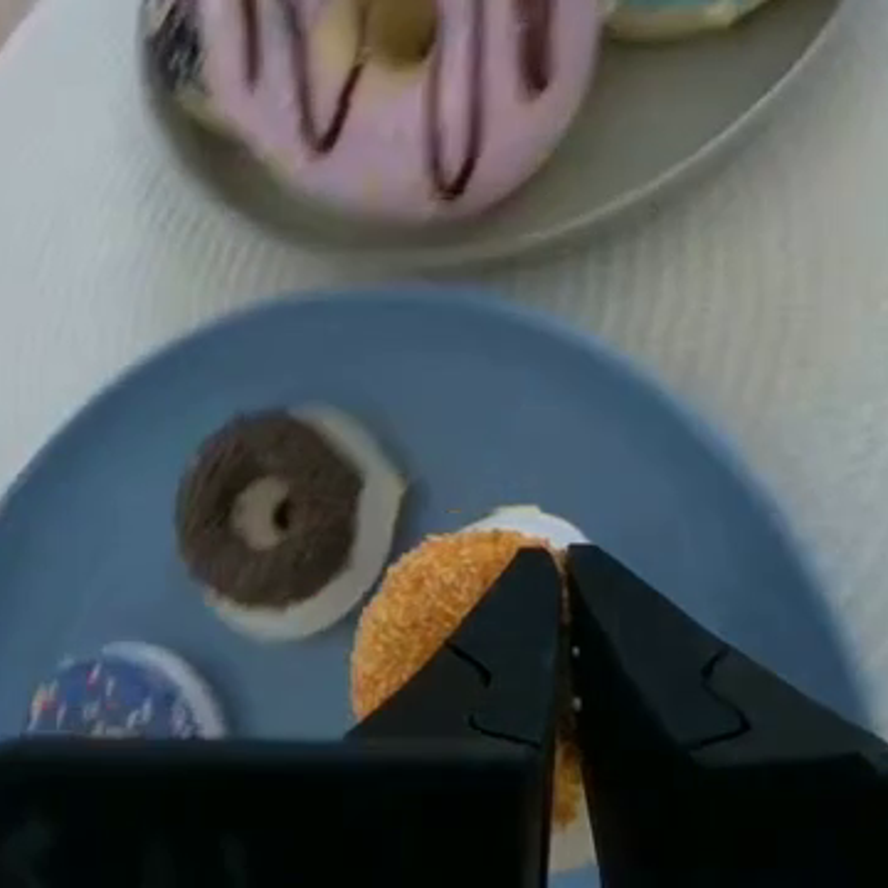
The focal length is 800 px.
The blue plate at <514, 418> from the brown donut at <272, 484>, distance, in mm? The distance is about 54 millimetres.
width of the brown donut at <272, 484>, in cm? It measures about 4.0 centimetres.
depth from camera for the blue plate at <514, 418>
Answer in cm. I'd estimate 16.8 centimetres.
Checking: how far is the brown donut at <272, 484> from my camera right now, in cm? Looks like 17.2 centimetres.
